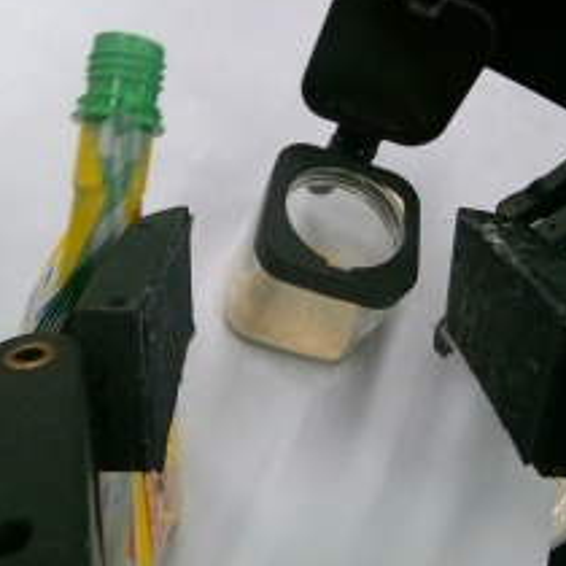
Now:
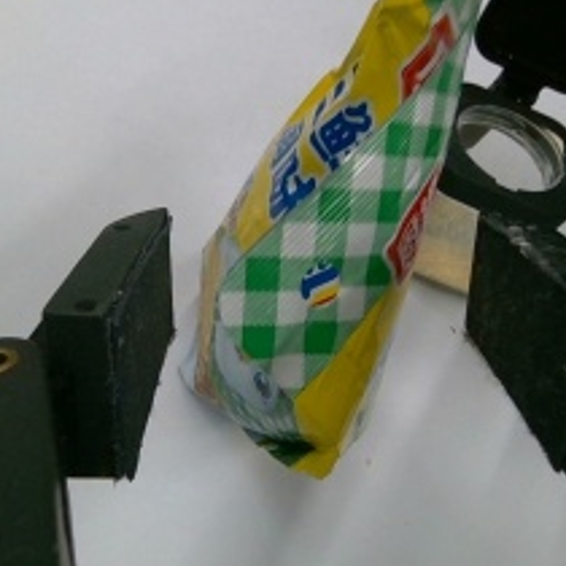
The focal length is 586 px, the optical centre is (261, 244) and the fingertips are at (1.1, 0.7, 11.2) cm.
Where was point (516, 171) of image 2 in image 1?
[361, 232]
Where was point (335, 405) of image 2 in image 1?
out of view
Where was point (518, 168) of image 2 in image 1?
[366, 231]
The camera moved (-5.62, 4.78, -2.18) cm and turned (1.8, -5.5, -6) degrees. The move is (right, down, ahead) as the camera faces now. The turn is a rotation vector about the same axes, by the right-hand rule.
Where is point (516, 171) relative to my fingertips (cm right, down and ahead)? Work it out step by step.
Match in image 1: (361, 232)
Lens distortion: small
Without the rotation = (361, 232) rotated by (-1.8, 5.5, 6) degrees = (420, 264)
Disparity in x = 420 - 516 = -96 px
Pixels from centre = 420 - 261 = 159 px
Depth = (focal length · move right - pixels from centre · move ahead) / disparity = (586 · (-5.62) - 159 · (-2.18)) / (-96) = (-3293.32 - (-346.62)) / (-96) = -2946.7 / (-96) = 30.7 cm
Right of the camera = (x - centre x) · depth / focal length = (516 - 261) · 30.7 / 586 = 13.4 cm
Down from the camera = (y - centre y) · depth / focal length = (171 - 244) · 30.7 / 586 = -3.8 cm
Offset = (right, down, depth) - fingertips = (13.4, -3.8, 30.7) - (1.1, 0.7, 11.2) = (12.3, -4.5, 19.5) cm
Between the fingers? no
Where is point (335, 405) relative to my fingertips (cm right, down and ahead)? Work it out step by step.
Match in image 1: out of view, so can't triangulate
Depth by eye ≈ 16.4 cm
Right of the camera = (x - centre x) · depth / focal length = (335 - 261) · 16.4 / 586 = 2.1 cm
Down from the camera = (y - centre y) · depth / focal length = (405 - 244) · 16.4 / 586 = 4.5 cm
Offset = (right, down, depth) - fingertips = (2.1, 4.5, 16.4) - (1.1, 0.7, 11.2) = (1.0, 3.8, 5.2) cm
Between the fingers? no
